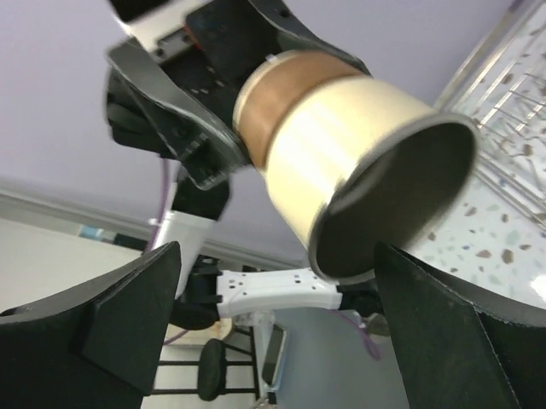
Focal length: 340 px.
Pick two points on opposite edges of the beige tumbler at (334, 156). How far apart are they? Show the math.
Actual size: about 6.3 cm
Edges: (270, 197), (422, 102)
Size in the image = sqrt((422 - 270)^2 + (197 - 102)^2) = 179 px
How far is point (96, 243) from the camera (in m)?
2.318
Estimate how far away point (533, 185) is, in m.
0.466
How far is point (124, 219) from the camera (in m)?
0.755
